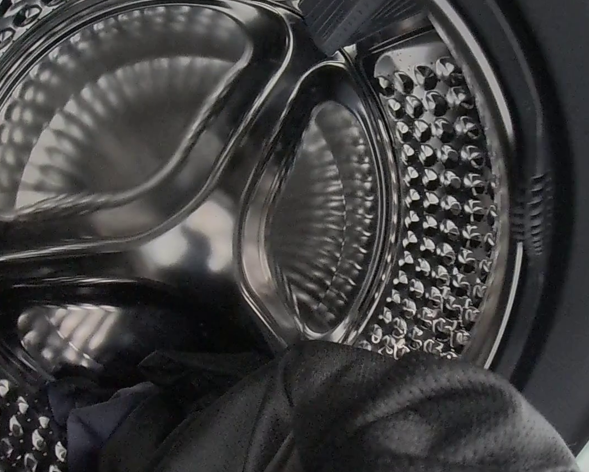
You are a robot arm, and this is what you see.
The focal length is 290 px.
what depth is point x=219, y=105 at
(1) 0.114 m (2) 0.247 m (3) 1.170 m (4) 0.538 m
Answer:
2
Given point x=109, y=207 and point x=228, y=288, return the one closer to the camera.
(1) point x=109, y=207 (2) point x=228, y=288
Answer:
1
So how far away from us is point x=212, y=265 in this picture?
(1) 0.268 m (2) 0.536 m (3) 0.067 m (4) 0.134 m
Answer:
1
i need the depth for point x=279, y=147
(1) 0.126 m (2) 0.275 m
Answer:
2
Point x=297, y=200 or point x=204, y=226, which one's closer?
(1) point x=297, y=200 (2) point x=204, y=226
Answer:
2
